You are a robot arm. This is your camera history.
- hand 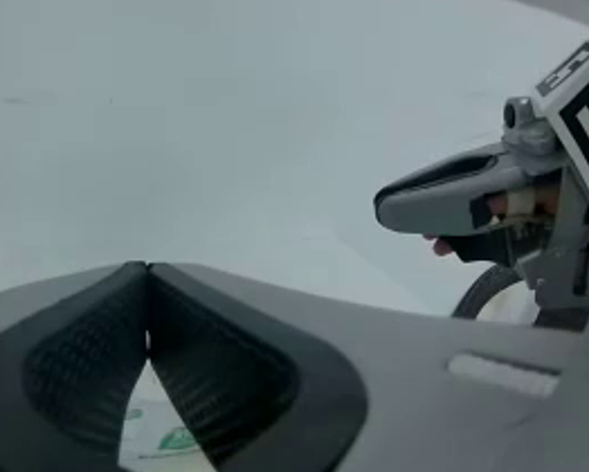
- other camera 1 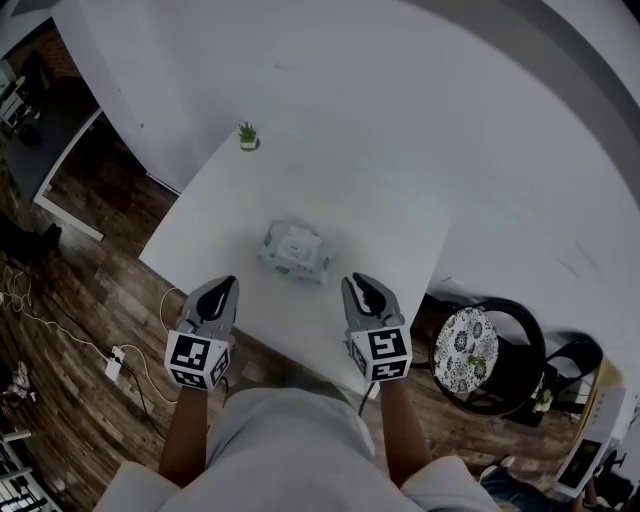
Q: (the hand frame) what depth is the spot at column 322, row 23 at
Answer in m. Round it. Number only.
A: 0.61
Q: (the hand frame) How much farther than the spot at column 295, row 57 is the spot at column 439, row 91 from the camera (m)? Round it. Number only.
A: 0.19
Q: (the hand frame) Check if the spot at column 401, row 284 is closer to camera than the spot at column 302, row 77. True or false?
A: false
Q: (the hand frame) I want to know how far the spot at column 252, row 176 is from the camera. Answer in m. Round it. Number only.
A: 0.67
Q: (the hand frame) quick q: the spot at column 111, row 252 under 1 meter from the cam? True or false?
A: true
